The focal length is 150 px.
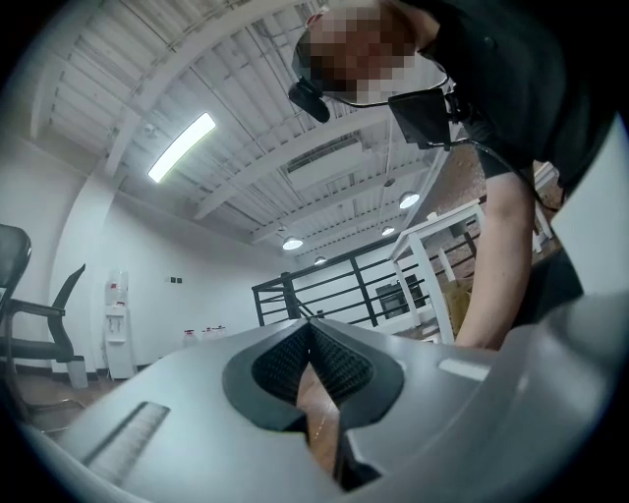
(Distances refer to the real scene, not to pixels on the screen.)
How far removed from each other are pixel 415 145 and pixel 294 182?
2.811m

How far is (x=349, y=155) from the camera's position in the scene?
215.2cm

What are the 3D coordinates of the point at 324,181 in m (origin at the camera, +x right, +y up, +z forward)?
(0.272, 1.316, 2.711)

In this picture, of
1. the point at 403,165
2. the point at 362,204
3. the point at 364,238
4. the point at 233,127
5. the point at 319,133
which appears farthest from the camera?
the point at 364,238

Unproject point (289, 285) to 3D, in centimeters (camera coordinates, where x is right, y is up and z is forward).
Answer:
(-40.2, -68.6, 274.4)

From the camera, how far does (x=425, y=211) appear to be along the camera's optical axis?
4.039 m

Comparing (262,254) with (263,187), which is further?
(262,254)

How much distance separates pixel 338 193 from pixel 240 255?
2893mm

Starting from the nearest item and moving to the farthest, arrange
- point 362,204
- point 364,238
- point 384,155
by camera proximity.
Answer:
point 384,155 < point 362,204 < point 364,238

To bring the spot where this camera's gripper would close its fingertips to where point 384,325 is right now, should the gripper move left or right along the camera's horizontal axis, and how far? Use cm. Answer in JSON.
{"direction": "right", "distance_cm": 69.4}

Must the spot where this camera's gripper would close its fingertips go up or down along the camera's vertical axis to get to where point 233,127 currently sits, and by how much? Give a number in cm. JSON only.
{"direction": "up", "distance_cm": 170.9}

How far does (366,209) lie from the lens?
4683 millimetres

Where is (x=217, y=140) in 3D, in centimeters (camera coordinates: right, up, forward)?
(-132.0, 154.3, 162.7)

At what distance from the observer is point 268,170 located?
2098 millimetres

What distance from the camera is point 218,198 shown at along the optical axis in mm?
2315

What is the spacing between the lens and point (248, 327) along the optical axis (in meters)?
2.903

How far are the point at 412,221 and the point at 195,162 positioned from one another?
6532 mm

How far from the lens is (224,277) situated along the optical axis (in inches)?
112.20

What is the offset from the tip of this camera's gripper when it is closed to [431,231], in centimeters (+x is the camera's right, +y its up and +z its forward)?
(62.3, 14.7, 53.5)

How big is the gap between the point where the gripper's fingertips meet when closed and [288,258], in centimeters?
597.5

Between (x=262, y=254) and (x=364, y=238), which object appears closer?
(x=262, y=254)

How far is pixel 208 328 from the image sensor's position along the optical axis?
199.4 cm

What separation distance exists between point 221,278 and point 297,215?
2.303 m

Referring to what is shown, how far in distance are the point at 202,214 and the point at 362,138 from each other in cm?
328.3

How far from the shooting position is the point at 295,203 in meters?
3.522

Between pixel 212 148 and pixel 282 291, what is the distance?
2529 mm

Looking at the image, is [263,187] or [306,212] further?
[306,212]
